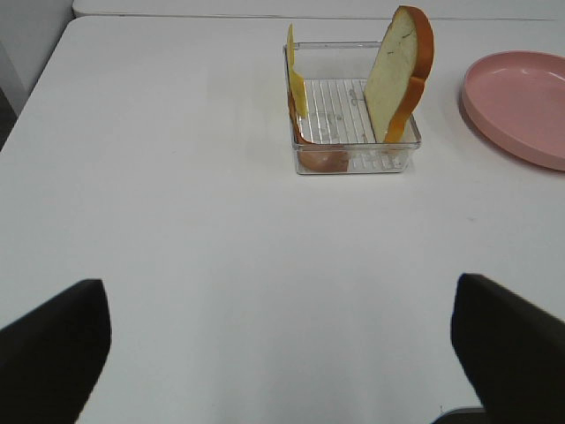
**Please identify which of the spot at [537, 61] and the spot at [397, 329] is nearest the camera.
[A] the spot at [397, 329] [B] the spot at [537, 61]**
[A]

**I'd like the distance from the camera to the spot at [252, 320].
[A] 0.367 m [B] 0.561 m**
[A]

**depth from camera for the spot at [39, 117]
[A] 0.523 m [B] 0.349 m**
[A]

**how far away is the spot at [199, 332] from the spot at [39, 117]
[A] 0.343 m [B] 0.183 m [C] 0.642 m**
[A]

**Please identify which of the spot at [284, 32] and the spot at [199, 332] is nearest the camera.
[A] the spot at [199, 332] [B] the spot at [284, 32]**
[A]

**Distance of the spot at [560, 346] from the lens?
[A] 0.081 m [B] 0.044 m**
[A]

